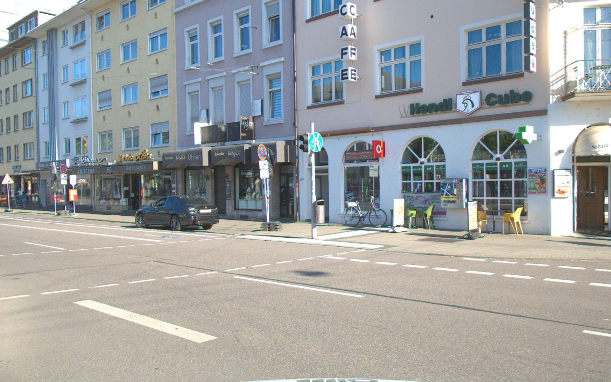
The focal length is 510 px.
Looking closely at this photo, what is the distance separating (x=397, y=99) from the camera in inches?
810

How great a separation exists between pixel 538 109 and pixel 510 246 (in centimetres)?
585

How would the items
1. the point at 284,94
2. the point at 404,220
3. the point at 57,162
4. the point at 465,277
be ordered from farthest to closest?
the point at 57,162, the point at 284,94, the point at 404,220, the point at 465,277

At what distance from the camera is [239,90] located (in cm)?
2732

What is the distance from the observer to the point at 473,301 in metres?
6.95

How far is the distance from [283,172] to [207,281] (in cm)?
1769

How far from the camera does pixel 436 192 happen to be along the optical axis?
19.6m

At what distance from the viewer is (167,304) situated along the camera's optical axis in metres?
6.76

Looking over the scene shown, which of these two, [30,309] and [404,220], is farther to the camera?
[404,220]

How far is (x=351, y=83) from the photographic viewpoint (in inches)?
870

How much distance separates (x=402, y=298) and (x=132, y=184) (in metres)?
31.9

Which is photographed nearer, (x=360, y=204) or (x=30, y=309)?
(x=30, y=309)

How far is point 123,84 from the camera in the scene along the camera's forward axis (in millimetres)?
35250

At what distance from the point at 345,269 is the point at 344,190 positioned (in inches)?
517

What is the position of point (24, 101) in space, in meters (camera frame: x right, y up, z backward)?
(-26.29, 7.62, -47.33)

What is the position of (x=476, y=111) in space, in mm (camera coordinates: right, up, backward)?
(5949, 2608, -18366)

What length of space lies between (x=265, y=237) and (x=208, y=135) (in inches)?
505

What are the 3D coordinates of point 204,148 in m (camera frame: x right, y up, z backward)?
(-5.59, 1.96, -27.05)

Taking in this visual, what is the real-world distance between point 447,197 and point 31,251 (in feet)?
44.1

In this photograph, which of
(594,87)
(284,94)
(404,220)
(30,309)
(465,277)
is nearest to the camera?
(30,309)

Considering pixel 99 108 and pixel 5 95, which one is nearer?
pixel 99 108

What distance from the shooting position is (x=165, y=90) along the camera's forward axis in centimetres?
3479

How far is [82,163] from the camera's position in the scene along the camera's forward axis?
3958 centimetres
